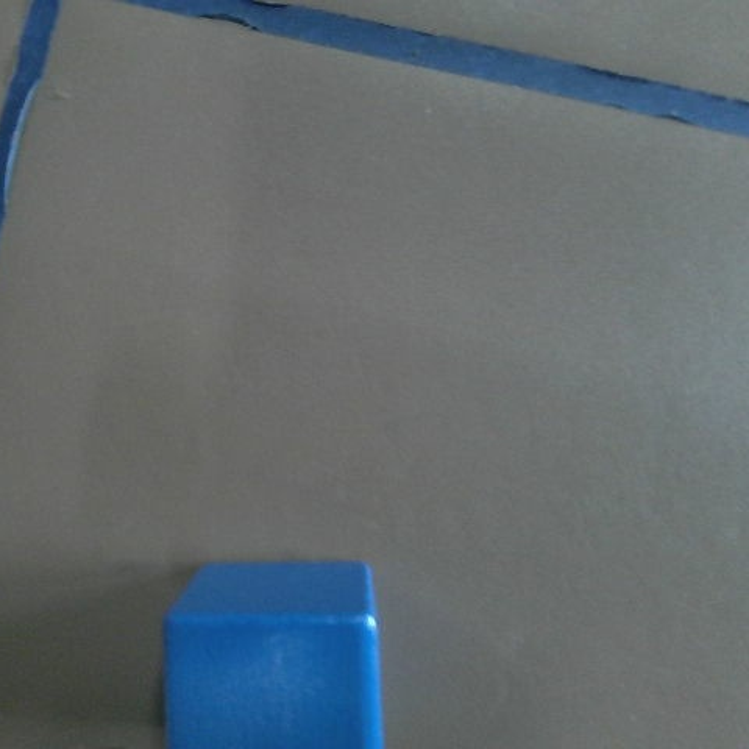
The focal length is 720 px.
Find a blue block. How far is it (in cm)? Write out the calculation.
Location: (272, 643)
Endpoints: (166, 655), (376, 655)
Apparent size = 376 − 166 = 210 px
Actual size ≈ 5.0 cm
Depth = focal length × actual size / apparent size = 720 × 5.0 / 210 = 17.1 cm
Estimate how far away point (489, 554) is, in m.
0.211
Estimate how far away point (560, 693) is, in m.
0.209
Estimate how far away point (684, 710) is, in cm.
20.6
